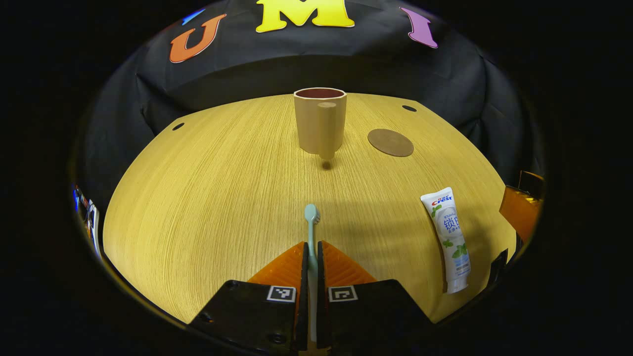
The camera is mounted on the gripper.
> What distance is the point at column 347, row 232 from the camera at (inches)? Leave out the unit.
6.1
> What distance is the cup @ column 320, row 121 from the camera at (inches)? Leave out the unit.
6.4
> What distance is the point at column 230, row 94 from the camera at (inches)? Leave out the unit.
17.2
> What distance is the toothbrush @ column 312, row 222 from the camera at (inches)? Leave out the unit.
6.1
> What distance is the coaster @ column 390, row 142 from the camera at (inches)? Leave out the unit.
10.1
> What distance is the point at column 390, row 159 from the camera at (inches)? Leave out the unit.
9.0
